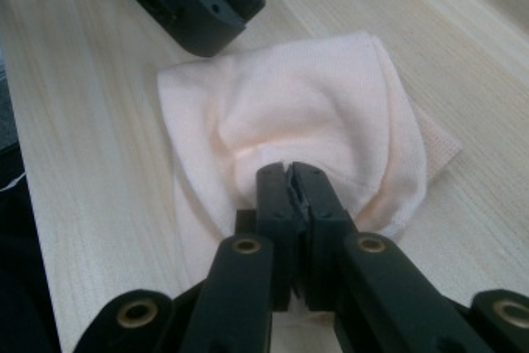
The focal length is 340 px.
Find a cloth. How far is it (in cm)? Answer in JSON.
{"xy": [301, 101], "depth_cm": 10.2}
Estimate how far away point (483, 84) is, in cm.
13.1
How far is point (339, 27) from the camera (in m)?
0.152
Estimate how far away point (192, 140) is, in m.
0.110
